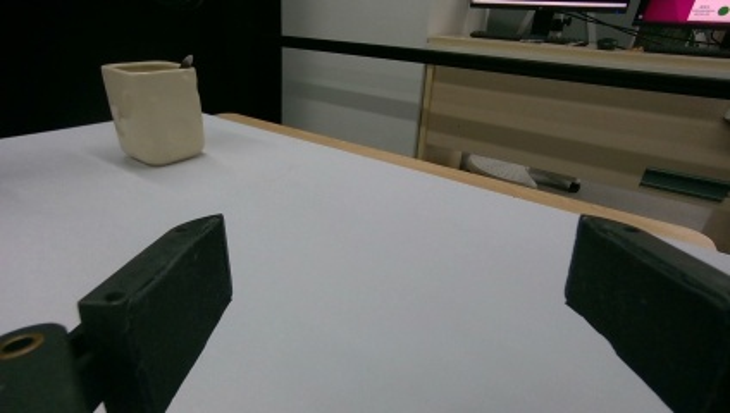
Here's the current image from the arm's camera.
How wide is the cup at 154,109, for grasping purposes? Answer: 9.8 centimeters
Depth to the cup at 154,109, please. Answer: 41.1 centimeters
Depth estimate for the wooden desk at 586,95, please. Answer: 119.9 centimeters
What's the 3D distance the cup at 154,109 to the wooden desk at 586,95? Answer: 125.8 centimeters
